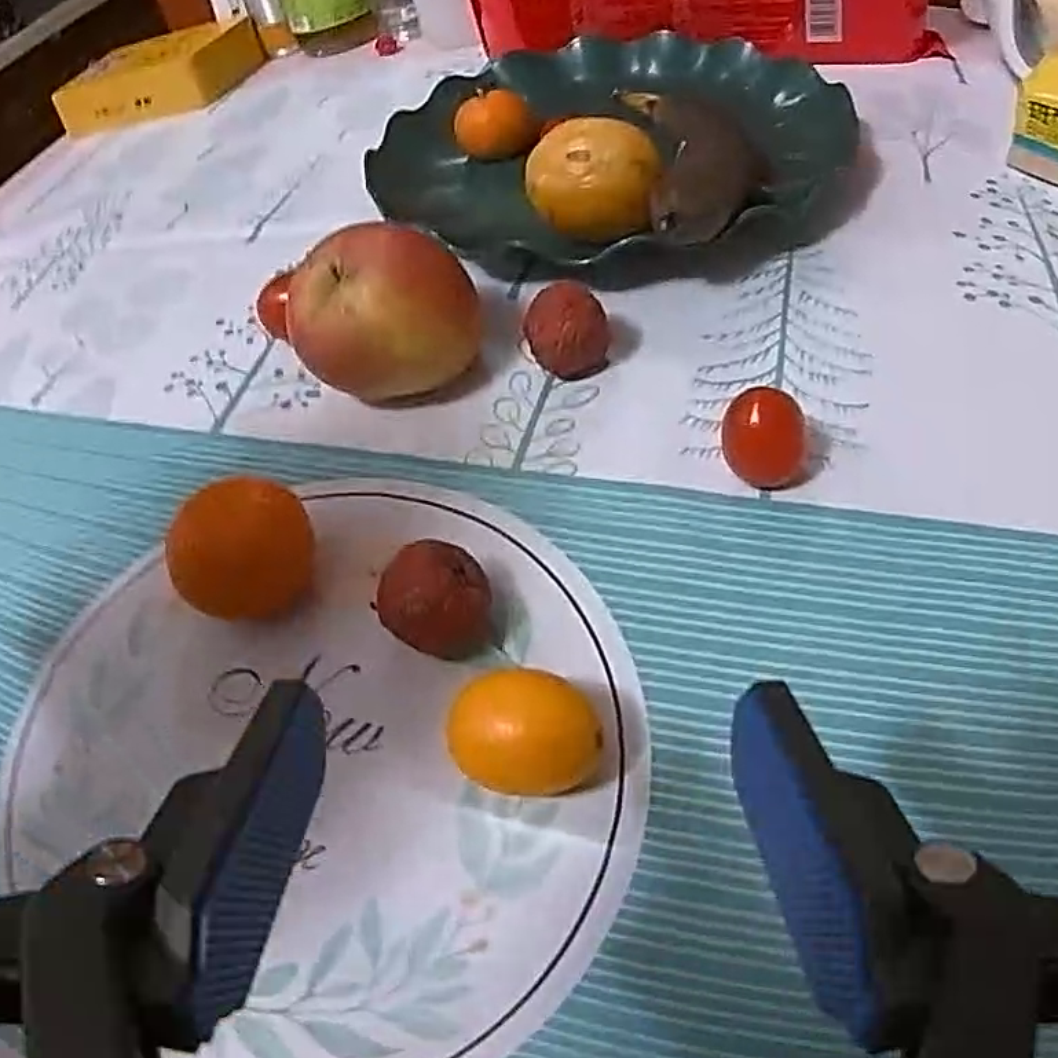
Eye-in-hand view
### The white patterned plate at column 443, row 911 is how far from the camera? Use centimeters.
About 18.5 cm

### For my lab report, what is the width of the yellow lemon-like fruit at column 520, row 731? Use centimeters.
About 3.6 cm

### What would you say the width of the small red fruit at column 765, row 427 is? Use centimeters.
About 2.6 cm

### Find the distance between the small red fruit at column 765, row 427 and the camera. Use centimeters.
About 23.8 cm

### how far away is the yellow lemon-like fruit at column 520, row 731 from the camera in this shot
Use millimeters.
About 186 mm

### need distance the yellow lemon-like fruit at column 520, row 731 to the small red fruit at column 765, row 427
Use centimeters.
About 11.4 cm

